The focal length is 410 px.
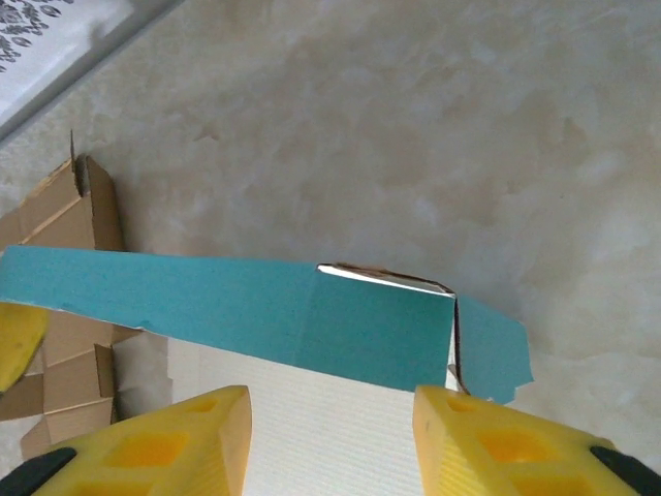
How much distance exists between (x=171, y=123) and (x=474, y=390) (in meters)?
0.311

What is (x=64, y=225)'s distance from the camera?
424mm

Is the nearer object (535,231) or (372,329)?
(372,329)

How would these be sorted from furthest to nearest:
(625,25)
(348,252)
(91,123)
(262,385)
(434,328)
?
(91,123) > (262,385) > (348,252) > (625,25) > (434,328)

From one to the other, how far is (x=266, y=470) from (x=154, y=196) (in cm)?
23.5

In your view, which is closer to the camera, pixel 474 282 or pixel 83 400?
pixel 474 282

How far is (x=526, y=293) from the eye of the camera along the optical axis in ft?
0.632

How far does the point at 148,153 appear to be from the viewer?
1.145 ft

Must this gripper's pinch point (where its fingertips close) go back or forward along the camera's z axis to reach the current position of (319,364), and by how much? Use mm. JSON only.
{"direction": "forward", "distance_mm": 18}

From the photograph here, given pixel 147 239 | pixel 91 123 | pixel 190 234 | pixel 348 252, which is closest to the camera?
pixel 348 252

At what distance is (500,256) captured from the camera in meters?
0.199

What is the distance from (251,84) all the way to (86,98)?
228 mm

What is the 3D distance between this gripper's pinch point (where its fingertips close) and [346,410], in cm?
16.5

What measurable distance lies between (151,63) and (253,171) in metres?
0.158

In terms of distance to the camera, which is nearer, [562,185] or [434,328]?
[434,328]

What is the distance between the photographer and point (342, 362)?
11.0 centimetres

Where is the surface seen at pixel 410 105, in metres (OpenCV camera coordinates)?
(0.044, -0.080, 0.222)

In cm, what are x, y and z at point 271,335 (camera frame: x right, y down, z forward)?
(-1.8, 2.4, 12.0)

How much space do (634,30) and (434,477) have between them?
196 mm

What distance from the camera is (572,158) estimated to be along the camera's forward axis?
182mm

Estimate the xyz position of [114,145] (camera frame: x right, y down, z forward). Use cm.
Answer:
(-20.3, -10.1, 37.8)

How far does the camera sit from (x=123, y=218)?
37.0 centimetres

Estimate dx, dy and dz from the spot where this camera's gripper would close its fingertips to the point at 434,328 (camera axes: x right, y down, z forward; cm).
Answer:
(2.6, -1.6, 1.3)

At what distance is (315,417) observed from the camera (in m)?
0.258

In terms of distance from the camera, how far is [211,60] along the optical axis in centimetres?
30.6

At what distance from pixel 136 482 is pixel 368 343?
2.54 inches

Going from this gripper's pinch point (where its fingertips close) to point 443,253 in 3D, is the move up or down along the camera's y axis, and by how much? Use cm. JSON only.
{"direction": "up", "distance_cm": 3.5}
